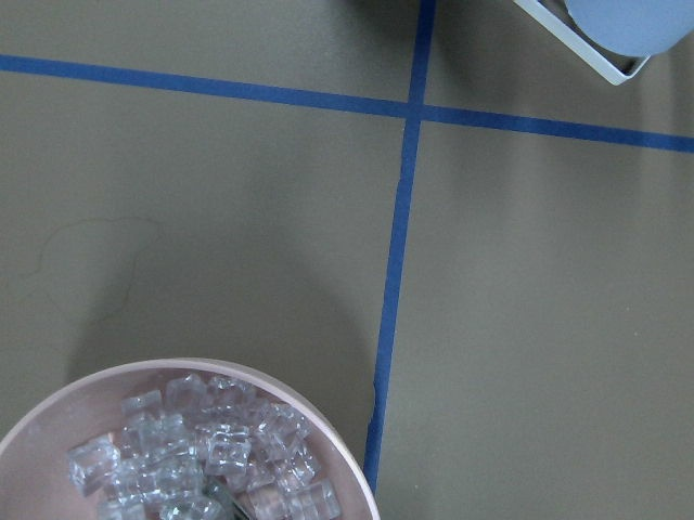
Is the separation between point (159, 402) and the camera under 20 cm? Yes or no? No.
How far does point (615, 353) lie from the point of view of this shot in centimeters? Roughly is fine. 33 cm.
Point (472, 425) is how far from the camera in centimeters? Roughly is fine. 33 cm.
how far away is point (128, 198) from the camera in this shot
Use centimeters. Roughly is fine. 33 cm.
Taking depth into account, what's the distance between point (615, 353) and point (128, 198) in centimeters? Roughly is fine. 34 cm.
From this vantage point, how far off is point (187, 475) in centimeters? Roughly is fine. 29 cm.
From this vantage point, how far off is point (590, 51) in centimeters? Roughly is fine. 32 cm.
